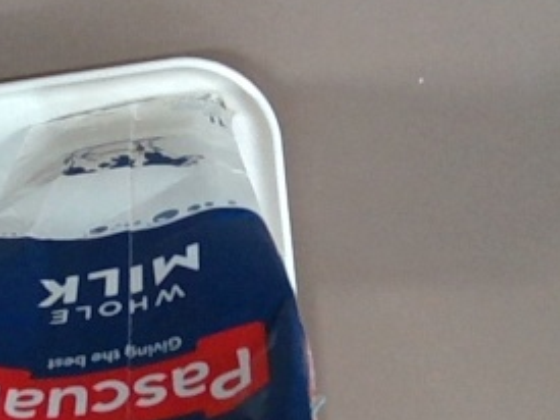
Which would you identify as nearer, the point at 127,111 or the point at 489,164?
the point at 127,111

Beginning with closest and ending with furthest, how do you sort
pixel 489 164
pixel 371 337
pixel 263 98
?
pixel 263 98, pixel 489 164, pixel 371 337

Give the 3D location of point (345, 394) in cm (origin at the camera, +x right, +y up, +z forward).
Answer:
(2.7, -8.0, 34.6)

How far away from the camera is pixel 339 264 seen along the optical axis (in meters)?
0.322

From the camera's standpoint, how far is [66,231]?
160 millimetres

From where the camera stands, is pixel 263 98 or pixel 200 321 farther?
pixel 263 98

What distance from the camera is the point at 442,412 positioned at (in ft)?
1.158

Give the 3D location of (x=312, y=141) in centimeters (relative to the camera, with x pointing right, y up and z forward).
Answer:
(1.1, 2.5, 30.1)

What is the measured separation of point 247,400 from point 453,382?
0.250 meters

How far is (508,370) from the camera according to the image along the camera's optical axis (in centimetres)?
34.5

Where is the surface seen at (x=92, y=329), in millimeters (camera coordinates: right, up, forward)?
(-31, -20, 129)

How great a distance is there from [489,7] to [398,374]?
0.153m

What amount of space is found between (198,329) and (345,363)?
22.1 cm

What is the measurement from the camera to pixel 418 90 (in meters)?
0.297

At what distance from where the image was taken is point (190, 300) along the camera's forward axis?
0.443 ft

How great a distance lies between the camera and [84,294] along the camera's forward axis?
5.44 inches

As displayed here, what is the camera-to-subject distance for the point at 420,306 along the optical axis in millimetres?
332

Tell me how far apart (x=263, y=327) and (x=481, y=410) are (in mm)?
251

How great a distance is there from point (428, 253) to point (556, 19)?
97 mm

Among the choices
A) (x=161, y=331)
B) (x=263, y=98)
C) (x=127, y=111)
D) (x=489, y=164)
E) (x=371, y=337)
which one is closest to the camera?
(x=161, y=331)

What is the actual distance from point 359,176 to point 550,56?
0.079m

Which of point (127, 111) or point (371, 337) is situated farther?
point (371, 337)

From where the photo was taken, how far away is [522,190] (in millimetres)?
314
